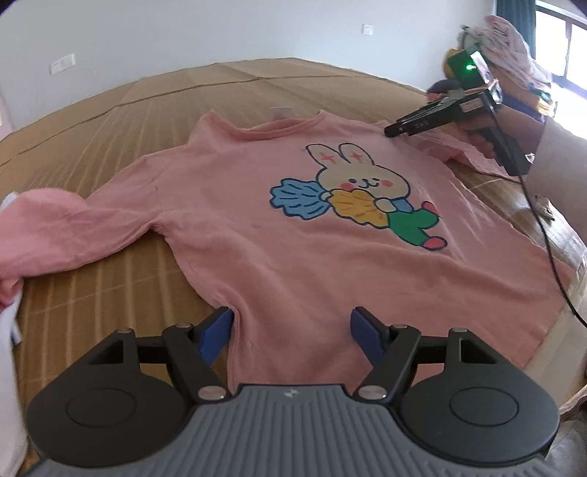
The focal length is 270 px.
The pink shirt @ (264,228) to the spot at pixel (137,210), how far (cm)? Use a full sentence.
The distance from the pink shirt @ (264,228) to the spot at pixel (137,210) is 12.9 centimeters.
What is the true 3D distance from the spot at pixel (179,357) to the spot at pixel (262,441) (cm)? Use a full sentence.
From the spot at pixel (179,357) to the spot at pixel (262,441) it is 4.2 centimeters.
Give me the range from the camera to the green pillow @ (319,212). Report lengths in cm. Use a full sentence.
I can't see the green pillow here.
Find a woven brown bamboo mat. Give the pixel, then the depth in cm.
(154,110), 51.4 centimeters
